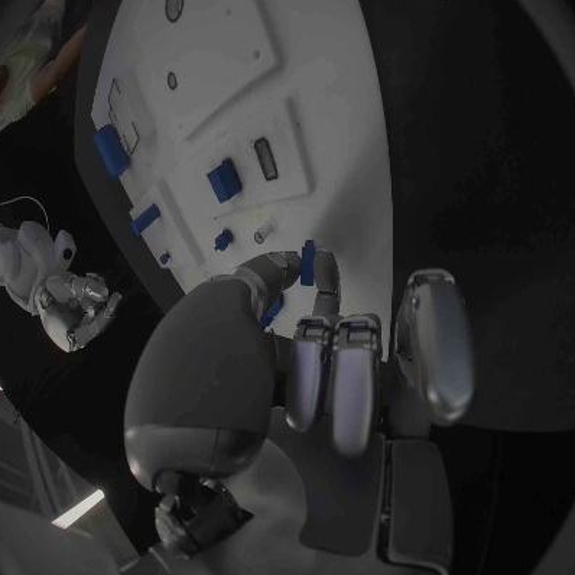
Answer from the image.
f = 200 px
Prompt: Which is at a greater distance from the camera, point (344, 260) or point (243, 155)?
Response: point (344, 260)

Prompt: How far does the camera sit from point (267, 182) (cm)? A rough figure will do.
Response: 13

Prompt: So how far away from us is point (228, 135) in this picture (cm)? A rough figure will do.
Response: 12

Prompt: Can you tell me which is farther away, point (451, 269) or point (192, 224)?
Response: point (192, 224)

